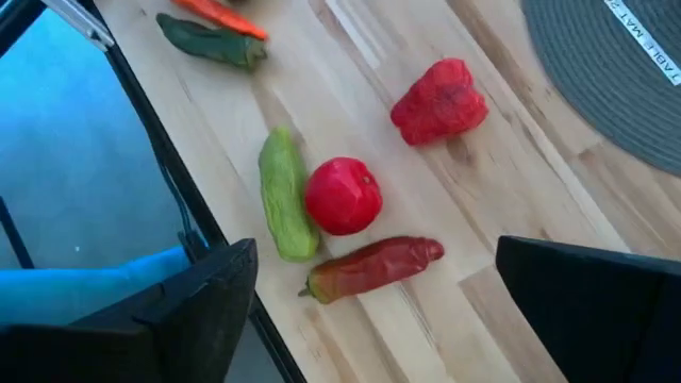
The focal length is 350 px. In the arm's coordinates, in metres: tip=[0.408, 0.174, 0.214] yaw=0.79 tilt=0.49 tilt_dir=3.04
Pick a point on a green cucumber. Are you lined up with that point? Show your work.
Green cucumber: pixel (282, 194)
Spot straight below the gripper: (433, 215)
Error right in the image ≈ -0.129 m
Error up in the image ≈ 0.020 m
Image right, in the arm's axes = (cos(yaw), sin(yaw)) = (cos(0.79), sin(0.79)) = (0.704, 0.710)
Image up, in the arm's axes = (-sin(yaw), cos(yaw)) = (-0.710, 0.704)
Move = error right · image right + error up · image up = -0.129 · (0.704, 0.710) + 0.020 · (-0.710, 0.704) = (-0.105, -0.078) m
Goal = tip + move = (0.408, 0.174) + (-0.105, -0.078) = (0.303, 0.096) m
Distance to move = √((-0.105)² + (-0.078)²) = 0.131 m
Lined up (within 0.02 m)? 0.131 ≥ 0.02, so no
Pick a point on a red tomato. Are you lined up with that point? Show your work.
Red tomato: pixel (343, 197)
Spot straight below the gripper: (433, 215)
Error right in the image ≈ -0.065 m
Error up in the image ≈ 0.017 m
Image right, in the arm's axes = (cos(yaw), sin(yaw)) = (cos(0.79), sin(0.79)) = (0.704, 0.710)
Image up, in the arm's axes = (-sin(yaw), cos(yaw)) = (-0.710, 0.704)
Move = error right · image right + error up · image up = -0.065 · (0.704, 0.710) + 0.017 · (-0.710, 0.704) = (-0.058, -0.034) m
Goal = tip + move = (0.408, 0.174) + (-0.058, -0.034) = (0.350, 0.140) m
Distance to move = √((-0.058)² + (-0.034)²) = 0.067 m
Lined up (within 0.02 m)? 0.067 ≥ 0.02, so no
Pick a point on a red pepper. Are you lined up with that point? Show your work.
Red pepper: pixel (438, 101)
Spot straight below the gripper: (433, 215)
Error right in the image ≈ 0.008 m
Error up in the image ≈ 0.090 m
Image right, in the arm's axes = (cos(yaw), sin(yaw)) = (cos(0.79), sin(0.79)) = (0.704, 0.710)
Image up, in the arm's axes = (-sin(yaw), cos(yaw)) = (-0.710, 0.704)
Move = error right · image right + error up · image up = 0.008 · (0.704, 0.710) + 0.090 · (-0.710, 0.704) = (-0.058, 0.069) m
Goal = tip + move = (0.408, 0.174) + (-0.058, 0.069) = (0.350, 0.243) m
Distance to move = √((-0.058)² + 0.069²) = 0.090 m
Lined up (within 0.02 m)? 0.090 ≥ 0.02, so no
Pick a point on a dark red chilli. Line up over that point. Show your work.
Dark red chilli: pixel (372, 267)
Spot straight below the gripper: (433, 215)
Error right in the image ≈ -0.048 m
Error up in the image ≈ -0.044 m
Image right, in the arm's axes = (cos(yaw), sin(yaw)) = (cos(0.79), sin(0.79)) = (0.704, 0.710)
Image up, in the arm's axes = (-sin(yaw), cos(yaw)) = (-0.710, 0.704)
Move = error right · image right + error up · image up = -0.048 · (0.704, 0.710) + (-0.044) · (-0.710, 0.704) = (-0.003, -0.065) m
Goal = tip + move = (0.408, 0.174) + (-0.003, -0.065) = (0.405, 0.109) m
Distance to move = √((-0.003)² + (-0.065)²) = 0.065 m
Lined up to begin with (within 0.02 m)? 0.065 ≥ 0.02, so no
